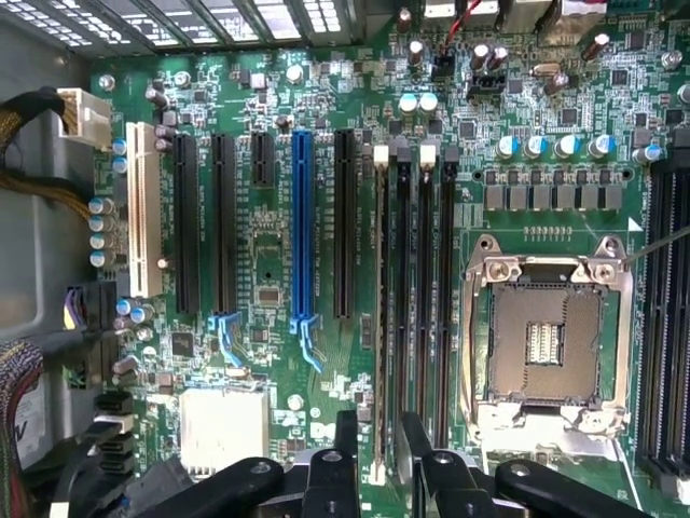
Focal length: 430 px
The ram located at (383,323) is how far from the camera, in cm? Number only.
21.1
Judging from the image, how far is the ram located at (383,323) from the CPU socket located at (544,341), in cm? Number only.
7.8
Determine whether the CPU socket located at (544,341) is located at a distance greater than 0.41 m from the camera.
no
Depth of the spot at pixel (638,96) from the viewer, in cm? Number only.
19.1
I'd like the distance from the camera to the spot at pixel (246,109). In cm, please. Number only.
21.4
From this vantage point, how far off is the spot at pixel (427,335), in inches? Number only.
8.2
